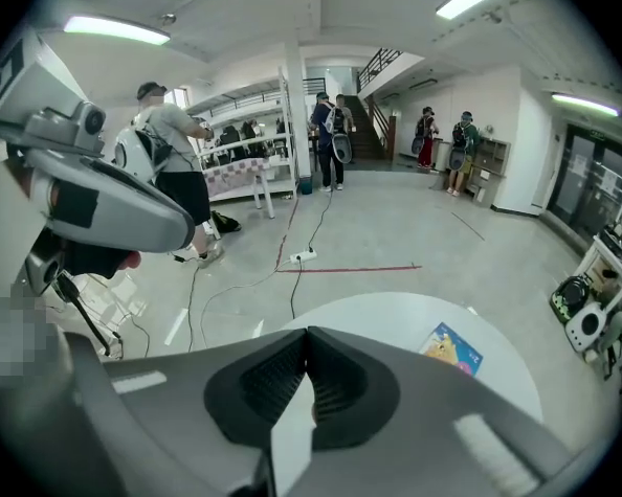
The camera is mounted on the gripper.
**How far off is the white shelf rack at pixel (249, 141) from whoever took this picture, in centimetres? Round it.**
approximately 212 cm

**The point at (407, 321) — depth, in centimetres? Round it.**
approximately 23 cm

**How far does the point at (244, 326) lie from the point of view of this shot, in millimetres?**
approximately 866 mm

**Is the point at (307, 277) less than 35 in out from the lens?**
no

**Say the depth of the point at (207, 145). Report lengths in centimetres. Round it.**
approximately 238 cm

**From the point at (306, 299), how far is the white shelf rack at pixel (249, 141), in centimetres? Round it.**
approximately 247 cm

